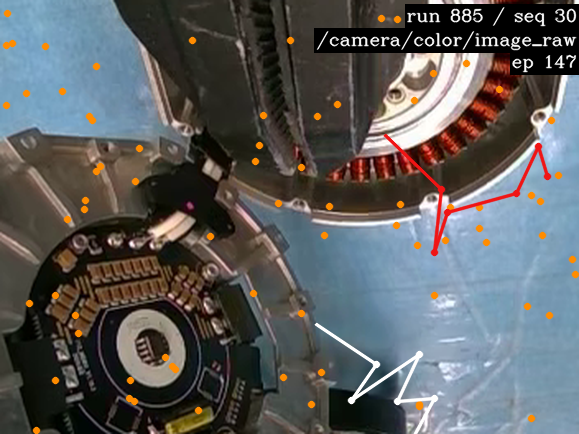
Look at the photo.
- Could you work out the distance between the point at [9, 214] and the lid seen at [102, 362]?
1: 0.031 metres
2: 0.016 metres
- 1
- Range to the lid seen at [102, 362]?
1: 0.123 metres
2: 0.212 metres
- 1
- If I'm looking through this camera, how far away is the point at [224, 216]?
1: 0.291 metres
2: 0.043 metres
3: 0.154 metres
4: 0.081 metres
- 3
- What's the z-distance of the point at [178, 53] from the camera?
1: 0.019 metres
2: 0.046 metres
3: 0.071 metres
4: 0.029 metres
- 3
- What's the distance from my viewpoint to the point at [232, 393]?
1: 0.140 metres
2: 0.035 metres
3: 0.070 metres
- 1
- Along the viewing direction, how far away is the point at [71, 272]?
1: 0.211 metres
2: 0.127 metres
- 2
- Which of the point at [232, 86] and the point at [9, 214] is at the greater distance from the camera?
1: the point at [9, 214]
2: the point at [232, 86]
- 1
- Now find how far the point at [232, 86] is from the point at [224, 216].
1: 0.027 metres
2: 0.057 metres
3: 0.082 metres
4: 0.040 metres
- 3
